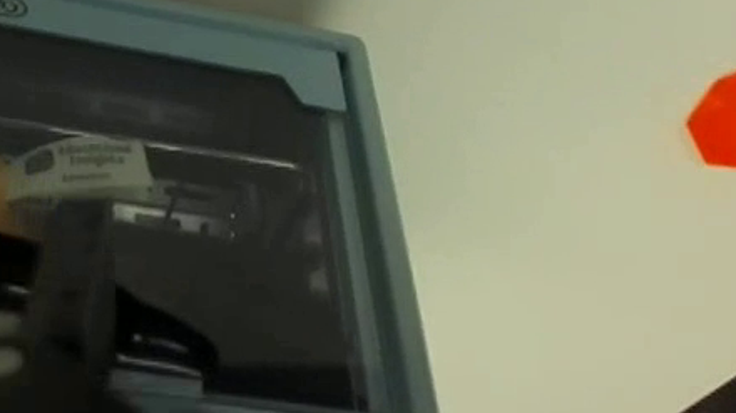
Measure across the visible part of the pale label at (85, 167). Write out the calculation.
Real size ≈ 3.9 cm
Endpoints: (10, 169), (147, 166)
Size in the image = √((147 − 10)² + (169 − 166)²) = 137 px
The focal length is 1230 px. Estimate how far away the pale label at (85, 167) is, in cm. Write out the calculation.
Depth = focal length × real size ÷ size in the image = 1230 × 3.9 ÷ 137 = 35.0 cm
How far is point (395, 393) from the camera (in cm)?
32.7
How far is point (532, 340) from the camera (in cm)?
61.0
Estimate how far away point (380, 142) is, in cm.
39.5
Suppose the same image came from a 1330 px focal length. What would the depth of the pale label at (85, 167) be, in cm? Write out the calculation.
Depth = focal length × real size ÷ size in the image = 1330 × 3.9 ÷ 137 = 37.9 cm
